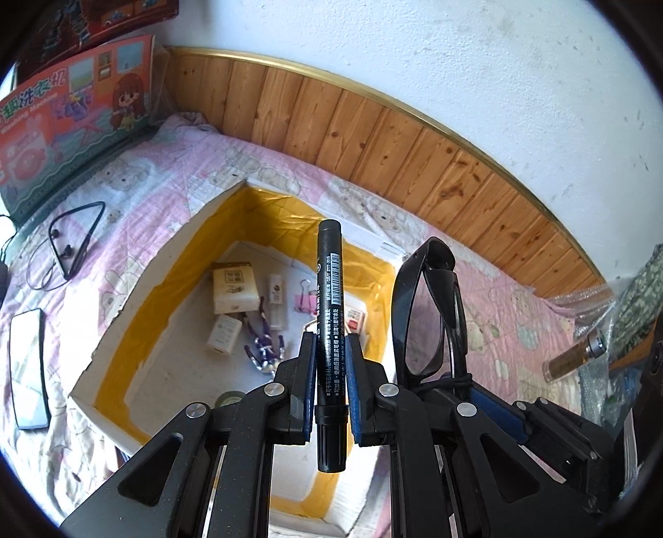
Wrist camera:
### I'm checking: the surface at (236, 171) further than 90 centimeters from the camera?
No.

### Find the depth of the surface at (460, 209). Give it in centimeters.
54.8 centimeters.

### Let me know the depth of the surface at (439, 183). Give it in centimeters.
52.1 centimeters.

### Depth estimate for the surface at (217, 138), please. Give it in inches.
20.0 inches.

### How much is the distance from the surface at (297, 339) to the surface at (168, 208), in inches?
12.3 inches.

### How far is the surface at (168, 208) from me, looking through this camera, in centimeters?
37.0 centimeters.

